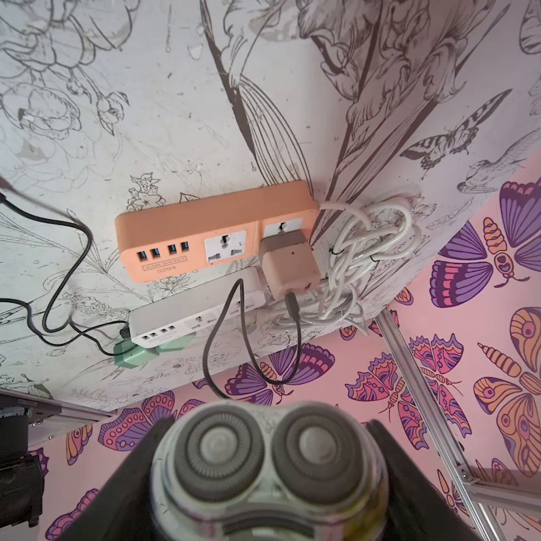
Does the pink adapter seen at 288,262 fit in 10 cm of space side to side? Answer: Yes
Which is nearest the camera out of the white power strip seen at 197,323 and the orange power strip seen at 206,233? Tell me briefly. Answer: The orange power strip is the nearer one.
